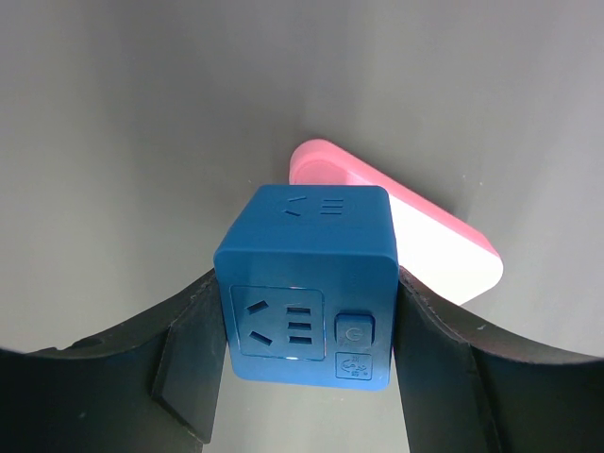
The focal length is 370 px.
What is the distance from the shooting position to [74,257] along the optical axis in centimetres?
21.0

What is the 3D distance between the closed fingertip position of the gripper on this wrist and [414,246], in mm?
77

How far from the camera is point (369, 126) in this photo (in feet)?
0.676

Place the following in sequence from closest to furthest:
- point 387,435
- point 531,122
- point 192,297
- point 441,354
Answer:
point 441,354 → point 192,297 → point 531,122 → point 387,435

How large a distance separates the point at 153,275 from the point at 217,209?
0.059 m

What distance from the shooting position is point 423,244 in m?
0.199

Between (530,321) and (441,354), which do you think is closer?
(441,354)

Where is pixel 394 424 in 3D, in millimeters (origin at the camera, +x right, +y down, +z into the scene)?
(82, 185, 343)

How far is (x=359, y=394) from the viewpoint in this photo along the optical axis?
31.3 cm

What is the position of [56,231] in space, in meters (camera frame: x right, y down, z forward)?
(-0.138, 0.003, 0.201)

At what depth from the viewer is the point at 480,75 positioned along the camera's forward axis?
0.668ft

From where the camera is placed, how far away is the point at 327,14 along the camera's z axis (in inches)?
6.94

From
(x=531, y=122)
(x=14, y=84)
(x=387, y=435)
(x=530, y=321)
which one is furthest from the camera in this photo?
(x=387, y=435)

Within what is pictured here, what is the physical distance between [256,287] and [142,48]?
0.129 meters

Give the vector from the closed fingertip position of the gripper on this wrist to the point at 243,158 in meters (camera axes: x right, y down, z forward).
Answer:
(-0.036, -0.057, 0.052)

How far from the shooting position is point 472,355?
69mm

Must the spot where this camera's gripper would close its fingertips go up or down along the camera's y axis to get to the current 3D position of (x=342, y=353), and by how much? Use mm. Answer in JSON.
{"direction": "down", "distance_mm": 23}

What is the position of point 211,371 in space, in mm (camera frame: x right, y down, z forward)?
(-30, 45, 115)

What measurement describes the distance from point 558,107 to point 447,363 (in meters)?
0.213

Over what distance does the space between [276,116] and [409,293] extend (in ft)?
0.404

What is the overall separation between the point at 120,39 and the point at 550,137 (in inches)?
9.80

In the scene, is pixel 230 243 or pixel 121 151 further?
pixel 121 151

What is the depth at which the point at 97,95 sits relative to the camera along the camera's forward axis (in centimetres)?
17.5

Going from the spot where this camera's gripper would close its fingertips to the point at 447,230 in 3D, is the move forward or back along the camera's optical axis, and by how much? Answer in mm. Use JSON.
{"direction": "forward", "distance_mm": 47}

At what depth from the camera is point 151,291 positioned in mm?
230

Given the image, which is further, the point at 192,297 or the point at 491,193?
the point at 491,193

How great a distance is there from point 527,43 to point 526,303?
199mm
